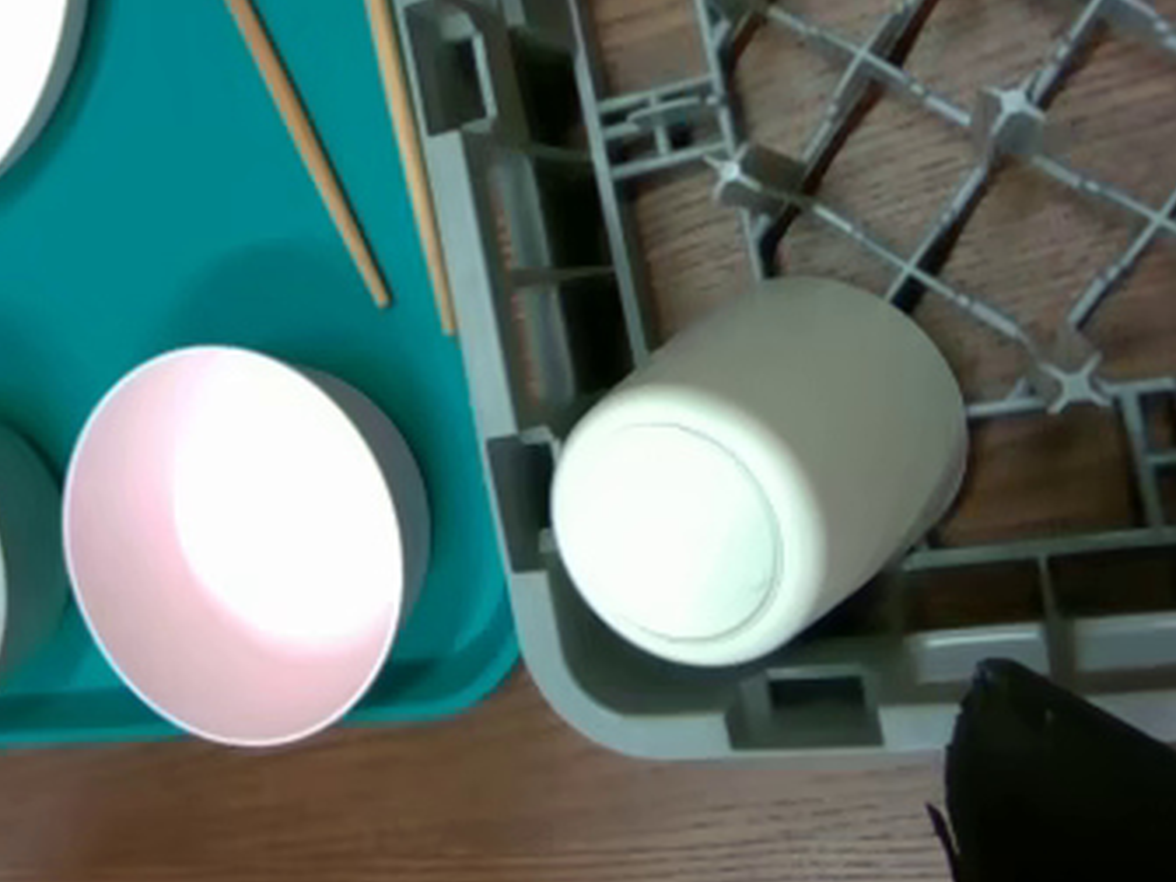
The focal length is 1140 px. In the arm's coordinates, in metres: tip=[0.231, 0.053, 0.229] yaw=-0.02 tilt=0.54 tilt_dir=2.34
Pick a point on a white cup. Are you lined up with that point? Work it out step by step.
White cup: pixel (761, 467)
Spot straight below the gripper: (714, 460)
Offset right in the image ≈ 0.008 m
Offset up in the image ≈ -0.001 m
Image right, in the arm's axes = (cos(yaw), sin(yaw)) = (cos(-0.02), sin(-0.02)) = (1.000, -0.020)
Image up, in the arm's axes = (-sin(yaw), cos(yaw)) = (0.020, 1.000)
Move = offset right * image right + offset up * image up = 0.008 * (1.000, -0.020) + (-0.001) * (0.020, 1.000) = (0.008, -0.001) m
Target = tip + move = (0.231, 0.053) + (0.008, -0.001) = (0.239, 0.052) m
Distance to move = sqrt(0.008^2 + (-0.001)^2) = 0.008 m
Lined up (within 0.02 m)? 0.008 < 0.02, so yes
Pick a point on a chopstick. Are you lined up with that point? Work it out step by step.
Chopstick: pixel (257, 43)
Spot straight below the gripper: (714, 460)
Offset right in the image ≈ -0.171 m
Offset up in the image ≈ 0.104 m
Image right, in the arm's axes = (cos(yaw), sin(yaw)) = (cos(-0.02), sin(-0.02)) = (1.000, -0.020)
Image up, in the arm's axes = (-sin(yaw), cos(yaw)) = (0.020, 1.000)
Move = offset right * image right + offset up * image up = -0.171 * (1.000, -0.020) + 0.104 * (0.020, 1.000) = (-0.169, 0.107) m
Target = tip + move = (0.231, 0.053) + (-0.169, 0.107) = (0.062, 0.160) m
Distance to move = sqrt((-0.169)^2 + 0.107^2) = 0.200 m
Lined up (within 0.02 m)? 0.200 >= 0.02, so no
